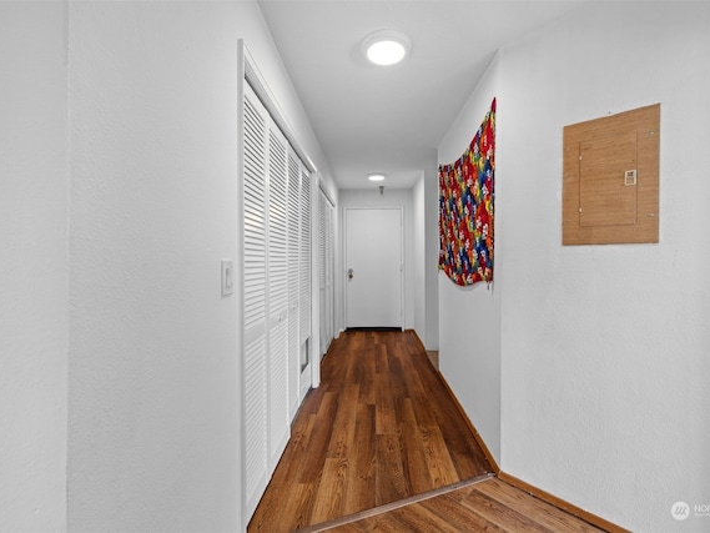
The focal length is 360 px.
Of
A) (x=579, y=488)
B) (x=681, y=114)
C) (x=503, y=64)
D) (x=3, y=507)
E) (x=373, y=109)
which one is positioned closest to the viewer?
(x=3, y=507)

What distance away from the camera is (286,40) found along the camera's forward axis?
1.78 metres

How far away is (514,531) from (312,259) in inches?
88.4

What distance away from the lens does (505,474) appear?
5.84 ft

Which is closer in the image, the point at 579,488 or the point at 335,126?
the point at 579,488

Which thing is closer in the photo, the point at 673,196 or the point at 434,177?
the point at 673,196

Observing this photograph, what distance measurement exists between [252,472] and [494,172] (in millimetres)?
1884

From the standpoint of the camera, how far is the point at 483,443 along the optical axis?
2.08 metres

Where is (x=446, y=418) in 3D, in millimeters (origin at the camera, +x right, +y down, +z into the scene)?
(644, 1070, 2482)

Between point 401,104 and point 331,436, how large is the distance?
2.28 m

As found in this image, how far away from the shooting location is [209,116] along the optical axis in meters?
1.10

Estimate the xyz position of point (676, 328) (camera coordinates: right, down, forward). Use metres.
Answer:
(1.21, 0.23, 1.30)

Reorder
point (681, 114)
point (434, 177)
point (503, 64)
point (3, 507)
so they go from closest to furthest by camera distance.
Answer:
point (3, 507) → point (681, 114) → point (503, 64) → point (434, 177)

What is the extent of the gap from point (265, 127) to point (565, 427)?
6.52 feet

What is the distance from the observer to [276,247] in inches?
78.9

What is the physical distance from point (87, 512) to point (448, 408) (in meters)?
2.43

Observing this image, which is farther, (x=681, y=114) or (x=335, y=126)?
(x=335, y=126)

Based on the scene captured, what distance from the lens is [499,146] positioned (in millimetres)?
1845

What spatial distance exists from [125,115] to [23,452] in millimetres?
601

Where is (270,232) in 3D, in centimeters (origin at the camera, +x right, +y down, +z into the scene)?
(-44, -18, 187)

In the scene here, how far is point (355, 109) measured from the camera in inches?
103

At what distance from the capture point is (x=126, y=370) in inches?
28.5

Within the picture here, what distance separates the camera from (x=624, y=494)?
4.63 feet
